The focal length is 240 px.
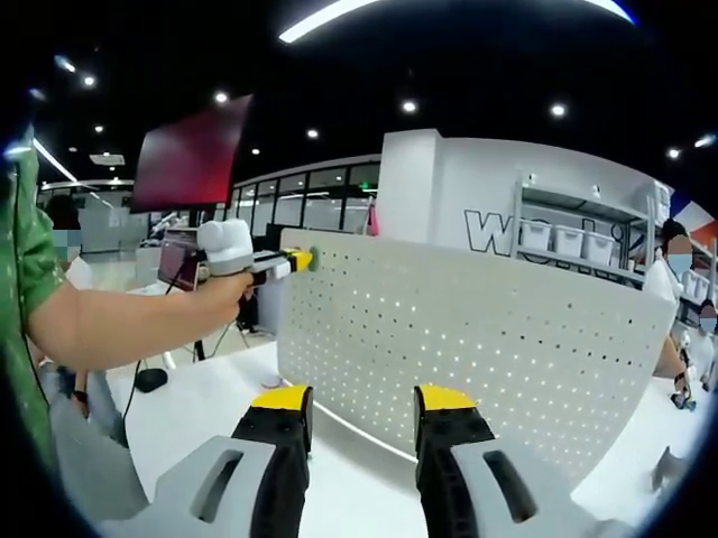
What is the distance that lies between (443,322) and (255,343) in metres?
2.303

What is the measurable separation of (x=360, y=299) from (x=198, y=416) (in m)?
0.412

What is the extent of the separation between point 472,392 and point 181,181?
89.6 centimetres

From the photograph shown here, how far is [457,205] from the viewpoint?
8.362 ft

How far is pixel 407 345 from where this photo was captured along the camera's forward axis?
1.080 feet

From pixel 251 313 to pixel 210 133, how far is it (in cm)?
226.7

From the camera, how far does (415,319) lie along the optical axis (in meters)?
0.320

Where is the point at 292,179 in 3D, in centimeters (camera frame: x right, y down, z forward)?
(-152.2, -210.1, 465.0)

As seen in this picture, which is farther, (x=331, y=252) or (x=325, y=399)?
(x=325, y=399)

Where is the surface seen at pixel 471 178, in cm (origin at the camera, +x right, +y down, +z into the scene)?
(128.5, -116.4, 241.6)

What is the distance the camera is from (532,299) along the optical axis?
0.226 metres

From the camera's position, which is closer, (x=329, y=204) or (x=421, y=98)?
(x=421, y=98)

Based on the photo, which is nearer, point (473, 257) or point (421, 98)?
point (473, 257)

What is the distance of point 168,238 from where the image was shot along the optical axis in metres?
0.717

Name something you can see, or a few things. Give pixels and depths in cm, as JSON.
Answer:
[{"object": "tall white perforated metal panel", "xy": [471, 336], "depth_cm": 27.4}, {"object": "white tabletop", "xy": [202, 415], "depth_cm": 33.7}]

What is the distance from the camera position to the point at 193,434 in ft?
0.916

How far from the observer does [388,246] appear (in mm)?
338

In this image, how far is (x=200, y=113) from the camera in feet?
1.621
